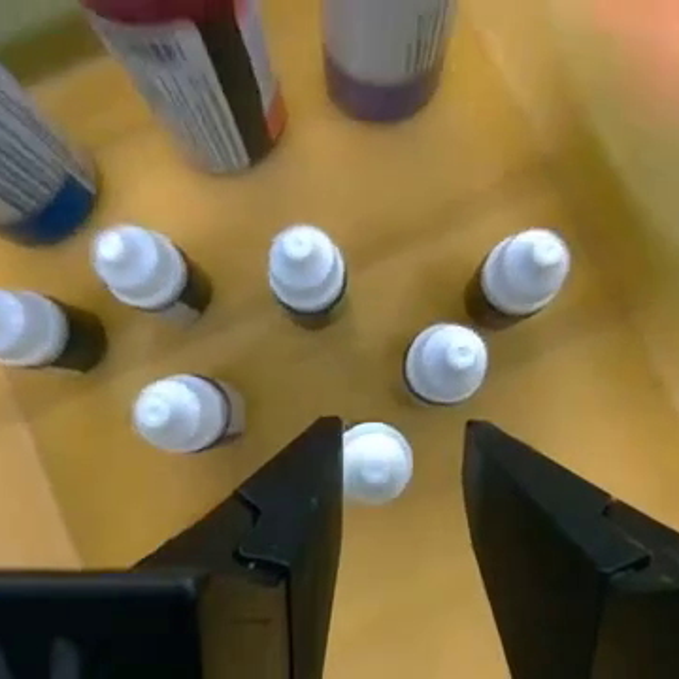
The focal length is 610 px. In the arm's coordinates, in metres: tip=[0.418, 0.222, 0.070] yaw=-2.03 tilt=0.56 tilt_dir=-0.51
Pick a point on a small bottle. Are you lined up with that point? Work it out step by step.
Small bottle: at (36, 332)
Going straight down, the gripper lands at: (403, 455)
Offset right in the picture ~ -0.081 m
Offset up in the picture ~ 0.027 m
Picture right, in the arm's axes = (cos(yaw), sin(yaw)) = (cos(-2.03), sin(-2.03)) = (-0.443, -0.896)
Picture up, in the arm's axes = (-sin(yaw), cos(yaw)) = (0.896, -0.443)
Move = offset right * picture right + offset up * picture up = -0.081 * (-0.443, -0.896) + 0.027 * (0.896, -0.443) = (0.060, 0.061) m
New position = tip + move = (0.418, 0.222) + (0.060, 0.061) = (0.478, 0.283) m
Distance to move = sqrt(0.060**2 + 0.061**2) = 0.086 m
Lined up (within 0.02 m)? 0.086 >= 0.02, so no
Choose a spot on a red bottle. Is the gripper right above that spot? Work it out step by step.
Red bottle: at (187, 44)
Going straight down, the gripper lands at: (403, 455)
Offset right in the picture ~ -0.043 m
Offset up in the picture ~ 0.076 m
Picture right, in the arm's axes = (cos(yaw), sin(yaw)) = (cos(-2.03), sin(-2.03)) = (-0.443, -0.896)
Picture up, in the arm's axes = (-sin(yaw), cos(yaw)) = (0.896, -0.443)
Move = offset right * picture right + offset up * picture up = -0.043 * (-0.443, -0.896) + 0.076 * (0.896, -0.443) = (0.087, 0.005) m
New position = tip + move = (0.418, 0.222) + (0.087, 0.005) = (0.505, 0.227) m
Distance to move = sqrt(0.087**2 + 0.005**2) = 0.087 m
Lined up (within 0.02 m)? 0.087 >= 0.02, so no
